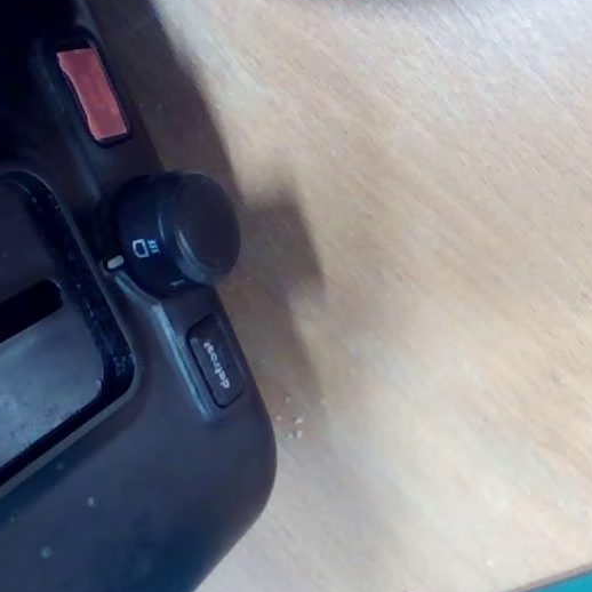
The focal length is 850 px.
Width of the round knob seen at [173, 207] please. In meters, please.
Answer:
0.036m
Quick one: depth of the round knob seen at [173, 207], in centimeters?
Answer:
24.4cm
